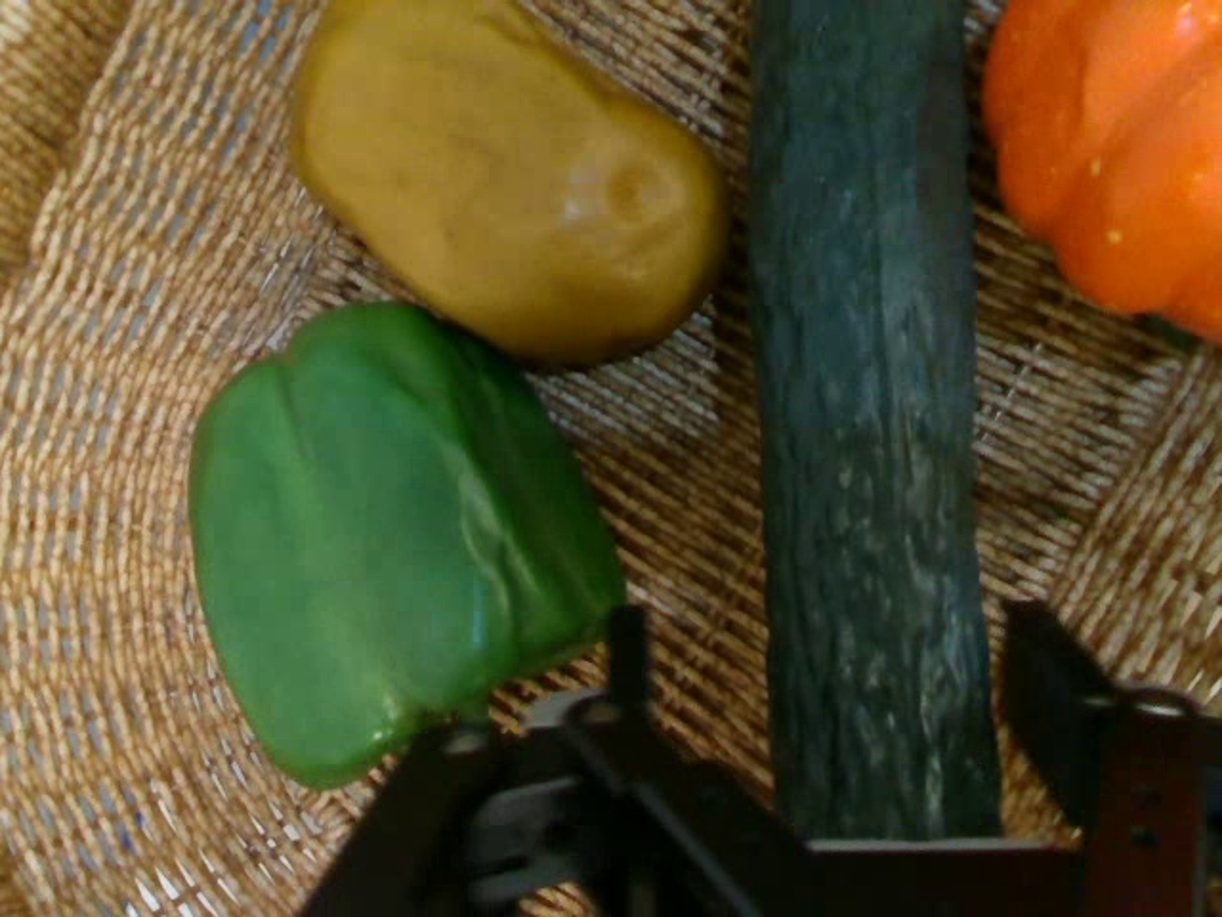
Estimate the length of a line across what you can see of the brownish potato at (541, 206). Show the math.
Physical size: about 8.8 cm
Endpoints: (313, 35), (687, 316)
Size in the image = sqrt((687 - 313)^2 + (316 - 35)^2) = 468 px
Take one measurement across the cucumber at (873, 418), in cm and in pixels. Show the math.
Physical size: about 3.5 cm
Endpoints: (761, 424), (973, 413)
Size in the image = sqrt((973 - 761)^2 + (424 - 413)^2) = 212 px
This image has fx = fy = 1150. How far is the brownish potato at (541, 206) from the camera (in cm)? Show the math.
Depth = focal length * physical size / size in the image = 1150 * 8.8 / 468 = 21.6 cm
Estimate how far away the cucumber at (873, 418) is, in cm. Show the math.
Depth = focal length * physical size / size in the image = 1150 * 3.5 / 212 = 19.0 cm
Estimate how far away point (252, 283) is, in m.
0.27
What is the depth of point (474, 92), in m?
0.21
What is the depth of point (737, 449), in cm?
24.9
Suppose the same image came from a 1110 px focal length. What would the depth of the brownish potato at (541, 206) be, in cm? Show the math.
Depth = focal length * physical size / size in the image = 1110 * 8.8 / 468 = 20.9 cm
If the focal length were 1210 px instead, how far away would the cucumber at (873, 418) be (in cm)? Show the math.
Depth = focal length * physical size / size in the image = 1210 * 3.5 / 212 = 20.0 cm
